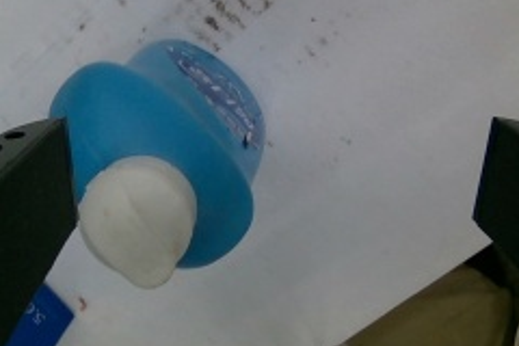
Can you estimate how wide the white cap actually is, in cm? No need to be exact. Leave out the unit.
3
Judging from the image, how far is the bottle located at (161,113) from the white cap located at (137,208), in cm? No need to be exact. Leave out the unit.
4
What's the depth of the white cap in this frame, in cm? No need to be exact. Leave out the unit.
12
